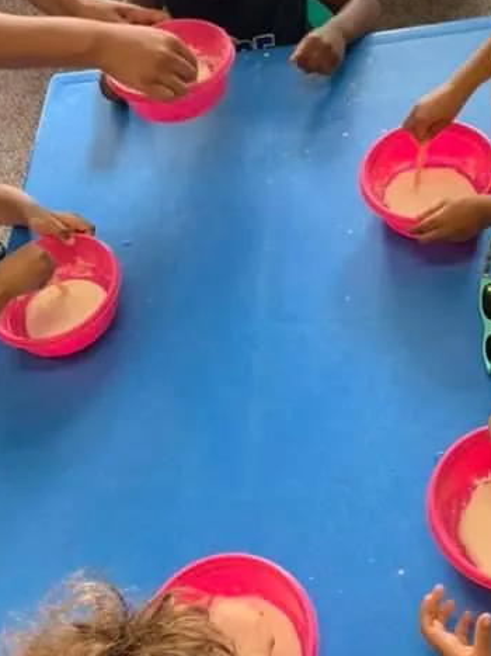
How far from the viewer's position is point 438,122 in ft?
4.36

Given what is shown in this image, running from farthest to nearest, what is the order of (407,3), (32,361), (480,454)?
(407,3) → (32,361) → (480,454)

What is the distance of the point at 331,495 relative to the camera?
1104 millimetres

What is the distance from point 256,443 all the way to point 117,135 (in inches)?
21.9

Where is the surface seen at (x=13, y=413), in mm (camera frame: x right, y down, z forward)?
(-257, 94, 1259)

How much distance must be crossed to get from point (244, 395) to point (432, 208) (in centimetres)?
31

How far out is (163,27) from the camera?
1532 millimetres

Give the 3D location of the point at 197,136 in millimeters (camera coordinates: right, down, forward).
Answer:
(-64, -255, 1486)

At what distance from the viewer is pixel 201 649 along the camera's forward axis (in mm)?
730

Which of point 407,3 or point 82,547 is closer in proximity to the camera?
point 82,547

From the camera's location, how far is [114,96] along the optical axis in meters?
1.54

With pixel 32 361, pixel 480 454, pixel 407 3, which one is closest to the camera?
pixel 480 454

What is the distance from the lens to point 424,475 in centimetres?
109

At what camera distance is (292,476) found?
1.12 meters

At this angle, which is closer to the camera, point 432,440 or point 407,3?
point 432,440

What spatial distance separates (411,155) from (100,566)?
62 centimetres

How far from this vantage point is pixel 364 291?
1.25 m

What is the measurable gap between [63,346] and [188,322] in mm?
143

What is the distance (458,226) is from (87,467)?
474 millimetres

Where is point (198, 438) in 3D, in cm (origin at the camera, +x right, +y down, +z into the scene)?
(-5, 11, 118)

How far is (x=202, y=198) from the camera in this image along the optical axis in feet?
4.63

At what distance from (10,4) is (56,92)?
4.45 ft
